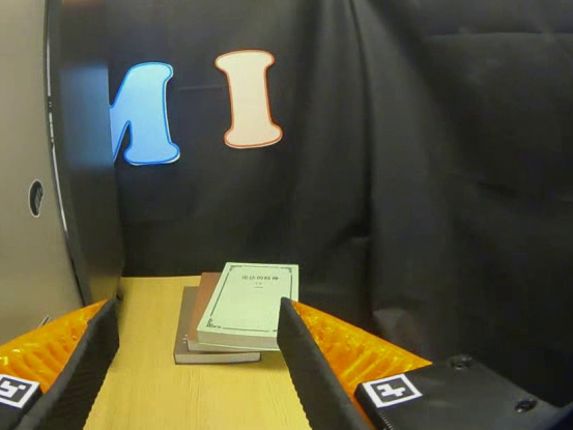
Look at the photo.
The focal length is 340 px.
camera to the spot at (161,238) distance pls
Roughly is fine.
Roughly 764 millimetres.
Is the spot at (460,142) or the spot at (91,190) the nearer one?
The spot at (91,190) is the nearer one.
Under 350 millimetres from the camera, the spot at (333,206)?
No.
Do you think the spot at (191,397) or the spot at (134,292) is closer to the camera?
The spot at (191,397) is closest.
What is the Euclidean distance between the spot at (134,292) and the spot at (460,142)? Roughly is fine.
About 819 millimetres, straight-line.
